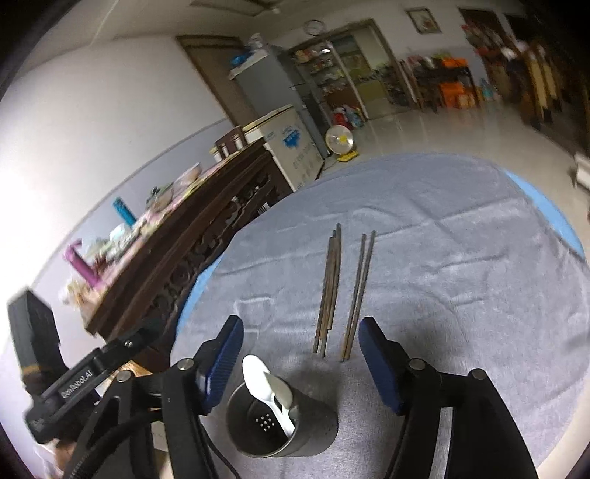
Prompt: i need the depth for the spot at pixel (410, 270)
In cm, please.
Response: 30.8

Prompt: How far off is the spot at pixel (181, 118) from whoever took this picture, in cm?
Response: 162.0

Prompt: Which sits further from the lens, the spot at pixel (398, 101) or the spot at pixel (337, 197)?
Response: spot at pixel (398, 101)

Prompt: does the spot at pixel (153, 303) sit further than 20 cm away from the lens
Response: Yes

